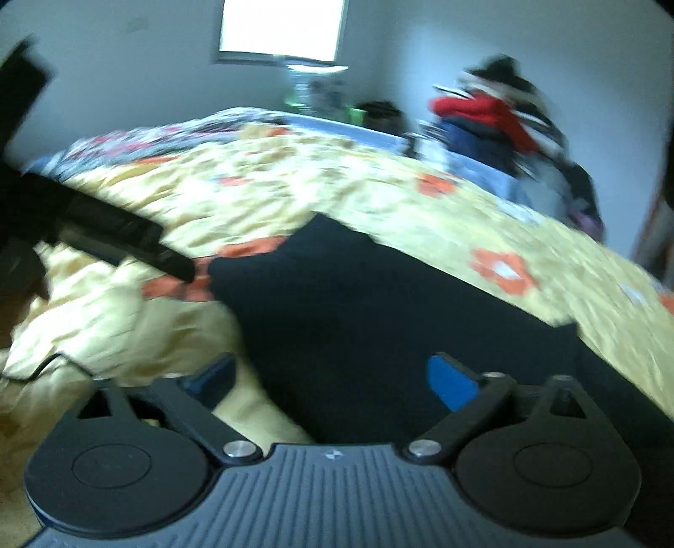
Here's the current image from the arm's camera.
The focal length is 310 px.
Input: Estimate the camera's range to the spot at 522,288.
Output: 31 centimetres
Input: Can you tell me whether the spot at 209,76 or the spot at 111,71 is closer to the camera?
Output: the spot at 111,71
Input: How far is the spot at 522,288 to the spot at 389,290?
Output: 17 centimetres
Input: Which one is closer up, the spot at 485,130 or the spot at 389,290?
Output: the spot at 389,290
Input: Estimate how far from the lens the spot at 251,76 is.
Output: 187 centimetres
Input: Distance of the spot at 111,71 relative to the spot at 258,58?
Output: 106 centimetres
